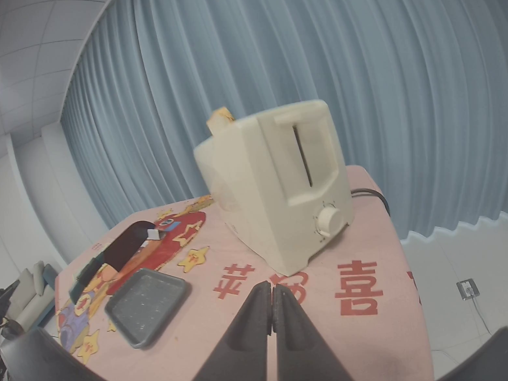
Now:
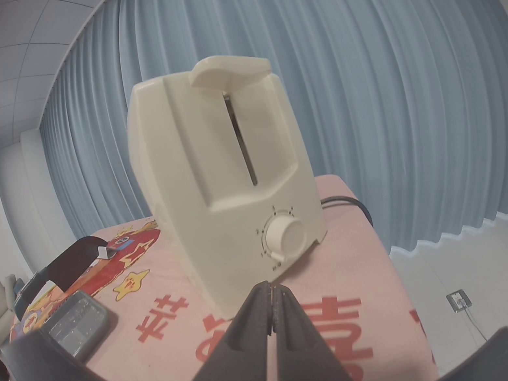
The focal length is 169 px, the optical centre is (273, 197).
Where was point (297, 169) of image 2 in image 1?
[338, 174]
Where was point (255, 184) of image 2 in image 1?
[311, 186]
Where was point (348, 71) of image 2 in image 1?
[373, 59]
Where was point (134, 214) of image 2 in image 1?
[164, 196]
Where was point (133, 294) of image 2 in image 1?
[200, 266]
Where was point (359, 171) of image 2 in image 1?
[381, 157]
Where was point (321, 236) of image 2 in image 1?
[350, 220]
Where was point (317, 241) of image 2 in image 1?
[347, 223]
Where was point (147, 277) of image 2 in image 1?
[209, 252]
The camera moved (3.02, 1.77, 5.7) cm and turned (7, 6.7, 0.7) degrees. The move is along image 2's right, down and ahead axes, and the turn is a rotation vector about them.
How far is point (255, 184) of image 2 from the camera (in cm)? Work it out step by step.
Match in image 1: (311, 186)
Lens distortion: small
With the camera's turn undone = (311, 186) rotated by (-7, -6.7, -0.7) degrees = (291, 206)
Disparity in x = 291 - 255 = 36 px
Pixels from centre = 291 - 273 = 18 px
Depth = (focal length · move right - pixels from centre · move ahead) / disparity = (169 · 3.02 - 18 · 5.7) / 36 = (510.38 - 102.6) / 36 = 407.78 / 36 = 11.3 cm
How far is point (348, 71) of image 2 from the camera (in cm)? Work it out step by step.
Match in image 1: (373, 59)
Lens distortion: too large to triangulate
Depth by eye ≈ 60.0 cm
